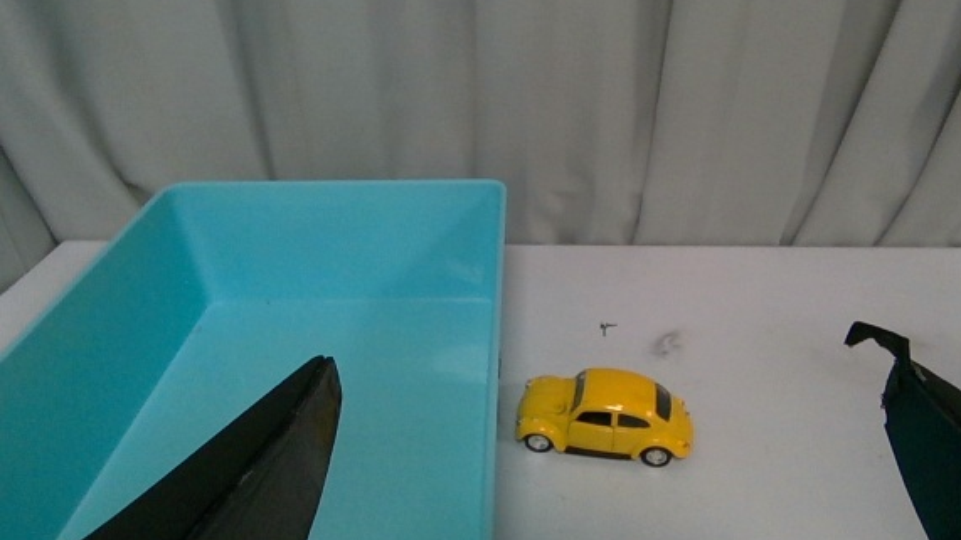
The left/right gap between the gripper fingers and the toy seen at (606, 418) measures 31 millimeters to the right.
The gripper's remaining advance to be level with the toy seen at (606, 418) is 202 millimeters.
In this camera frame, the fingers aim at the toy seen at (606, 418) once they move down.
